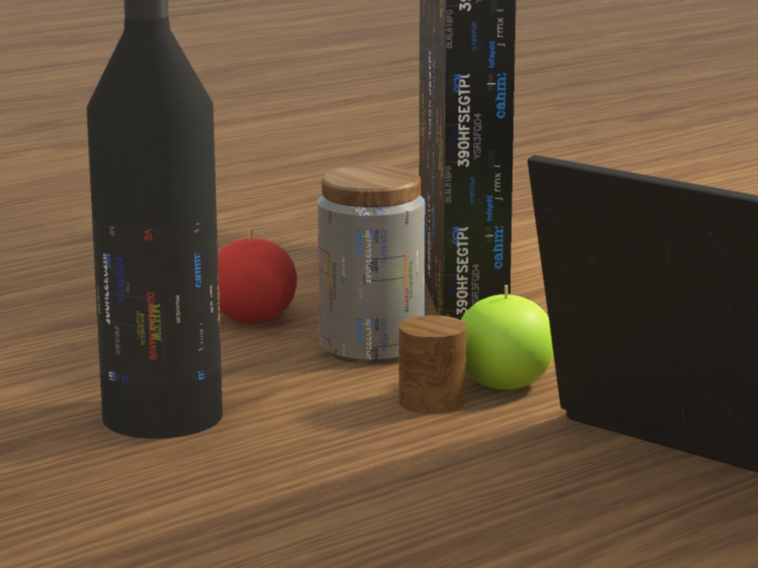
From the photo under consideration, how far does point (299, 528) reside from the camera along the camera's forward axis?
119.9 cm

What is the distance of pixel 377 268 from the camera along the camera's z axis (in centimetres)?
146.1

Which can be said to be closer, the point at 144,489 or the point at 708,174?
the point at 144,489

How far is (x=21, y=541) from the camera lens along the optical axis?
118.1 cm

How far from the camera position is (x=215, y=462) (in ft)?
4.271

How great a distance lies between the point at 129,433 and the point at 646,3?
2.032 meters

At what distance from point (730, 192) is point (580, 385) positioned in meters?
0.222

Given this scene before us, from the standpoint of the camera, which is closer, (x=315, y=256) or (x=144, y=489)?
(x=144, y=489)

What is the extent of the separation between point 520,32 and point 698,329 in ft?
5.639

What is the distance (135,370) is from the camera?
4.361ft

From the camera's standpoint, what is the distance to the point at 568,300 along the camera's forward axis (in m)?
1.319

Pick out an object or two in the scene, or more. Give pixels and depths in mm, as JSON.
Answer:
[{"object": "cylinder", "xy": [432, 364], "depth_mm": 1376}]

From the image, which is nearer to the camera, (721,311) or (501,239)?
(721,311)

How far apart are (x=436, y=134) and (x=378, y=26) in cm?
142.6

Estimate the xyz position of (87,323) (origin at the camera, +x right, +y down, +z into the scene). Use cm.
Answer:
(-24.5, 3.3, 158.8)

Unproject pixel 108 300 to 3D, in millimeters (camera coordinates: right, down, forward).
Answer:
(-190, 12, 1325)

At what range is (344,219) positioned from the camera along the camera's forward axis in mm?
1454

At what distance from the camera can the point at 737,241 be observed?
1198mm
